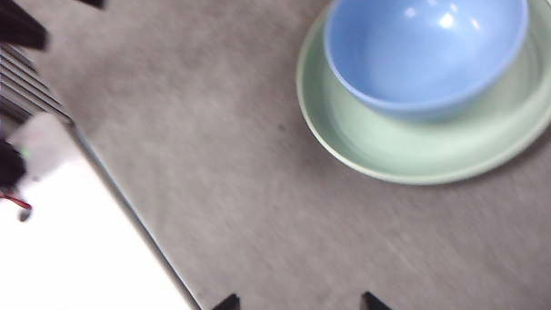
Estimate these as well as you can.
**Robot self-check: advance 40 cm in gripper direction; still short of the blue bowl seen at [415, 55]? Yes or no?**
No.

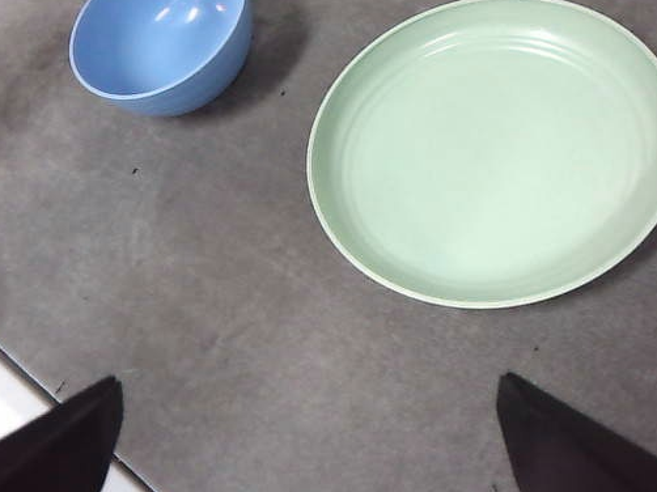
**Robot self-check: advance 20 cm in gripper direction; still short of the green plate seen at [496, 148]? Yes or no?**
Yes.

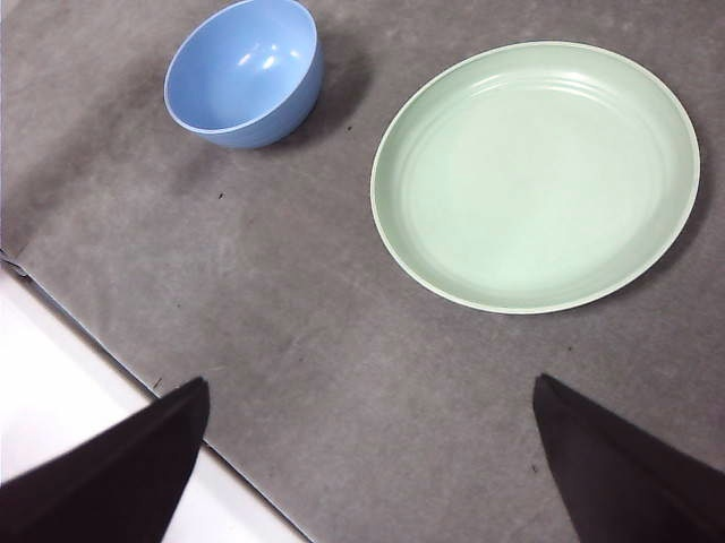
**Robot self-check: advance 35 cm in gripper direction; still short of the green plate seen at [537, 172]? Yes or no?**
No.

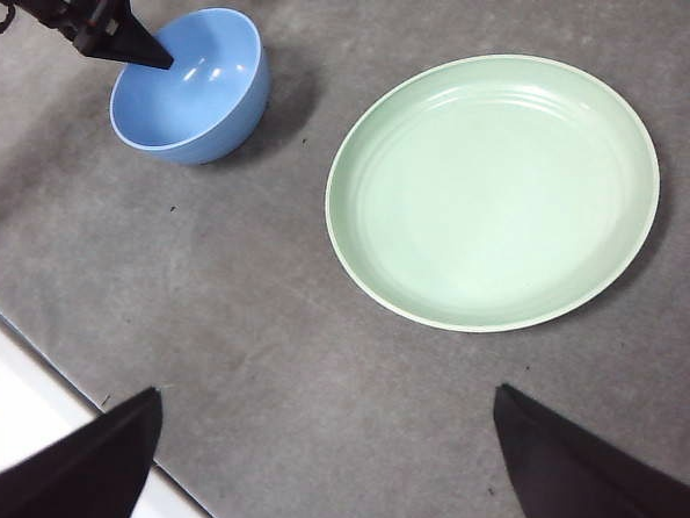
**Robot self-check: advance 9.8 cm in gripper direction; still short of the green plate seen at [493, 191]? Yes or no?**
Yes.

